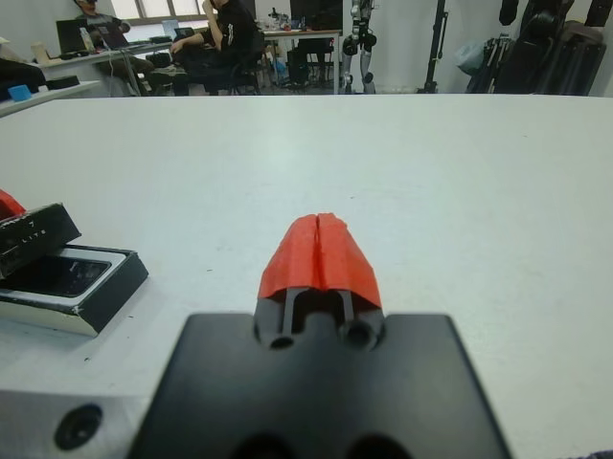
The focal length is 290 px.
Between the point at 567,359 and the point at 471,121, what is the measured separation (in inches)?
16.46

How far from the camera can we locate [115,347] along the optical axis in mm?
147

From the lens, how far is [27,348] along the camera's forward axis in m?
0.15

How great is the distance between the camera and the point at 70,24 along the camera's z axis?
6.624 feet

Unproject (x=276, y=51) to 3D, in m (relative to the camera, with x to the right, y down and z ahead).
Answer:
(-0.432, -2.155, 3.114)

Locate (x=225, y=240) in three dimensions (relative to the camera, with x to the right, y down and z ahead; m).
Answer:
(-0.069, -0.006, 0.219)

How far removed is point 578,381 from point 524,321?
3.4 centimetres

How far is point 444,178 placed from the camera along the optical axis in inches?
11.35

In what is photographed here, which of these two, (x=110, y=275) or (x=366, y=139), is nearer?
(x=110, y=275)

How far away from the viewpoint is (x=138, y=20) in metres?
3.04

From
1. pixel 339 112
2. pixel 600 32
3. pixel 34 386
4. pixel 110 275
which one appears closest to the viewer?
pixel 34 386

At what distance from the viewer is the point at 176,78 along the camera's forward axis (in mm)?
2273

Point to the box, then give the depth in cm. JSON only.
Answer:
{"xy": [95, 296], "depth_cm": 15.2}

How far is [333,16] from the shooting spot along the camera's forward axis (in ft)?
8.60

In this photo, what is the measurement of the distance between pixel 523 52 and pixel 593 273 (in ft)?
6.13

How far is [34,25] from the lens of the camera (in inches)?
78.11

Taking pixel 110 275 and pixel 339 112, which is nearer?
pixel 110 275

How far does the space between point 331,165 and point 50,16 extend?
3.21 m
